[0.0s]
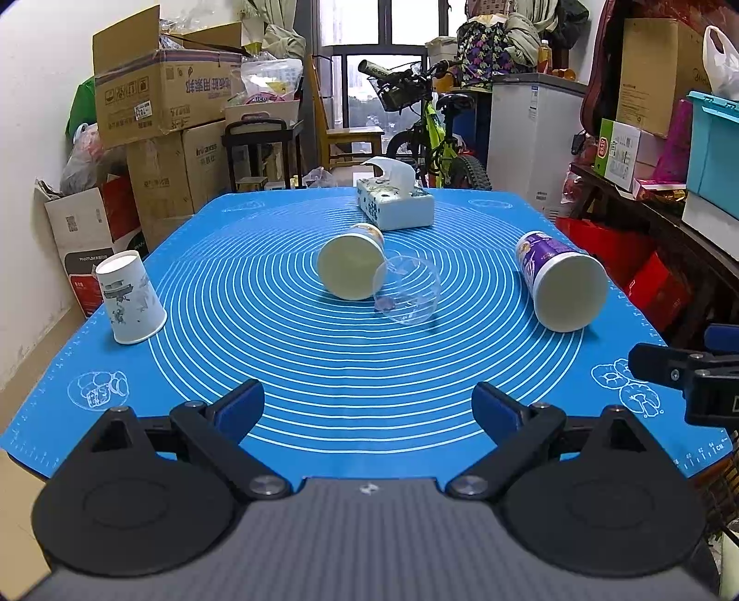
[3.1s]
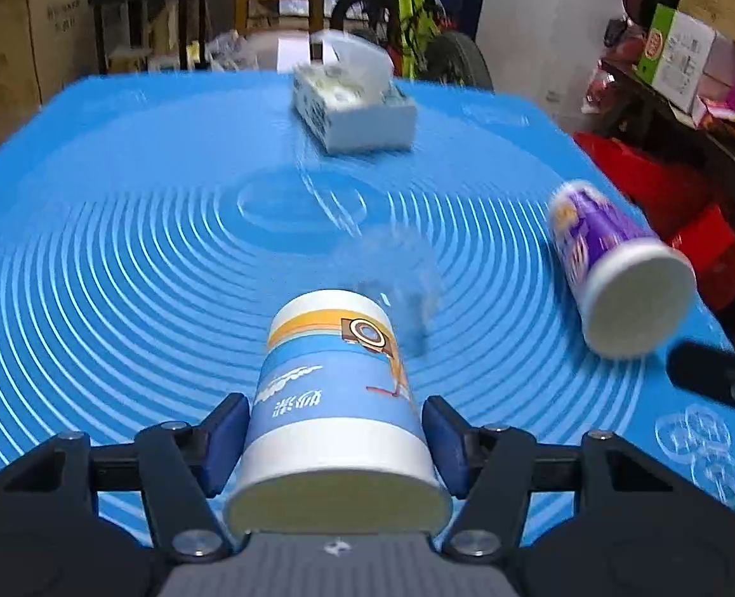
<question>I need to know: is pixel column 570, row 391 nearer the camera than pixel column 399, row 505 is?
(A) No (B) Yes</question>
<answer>(A) No</answer>
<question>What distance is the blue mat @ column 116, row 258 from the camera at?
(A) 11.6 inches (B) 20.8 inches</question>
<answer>(A) 11.6 inches</answer>
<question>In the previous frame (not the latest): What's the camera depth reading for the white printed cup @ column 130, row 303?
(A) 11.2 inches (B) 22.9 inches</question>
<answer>(A) 11.2 inches</answer>
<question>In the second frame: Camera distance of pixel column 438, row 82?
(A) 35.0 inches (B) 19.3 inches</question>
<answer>(A) 35.0 inches</answer>
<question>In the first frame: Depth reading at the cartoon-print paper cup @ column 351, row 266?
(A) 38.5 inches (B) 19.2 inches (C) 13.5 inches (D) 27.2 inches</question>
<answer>(C) 13.5 inches</answer>
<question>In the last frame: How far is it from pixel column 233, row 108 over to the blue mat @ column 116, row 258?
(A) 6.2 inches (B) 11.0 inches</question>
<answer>(B) 11.0 inches</answer>
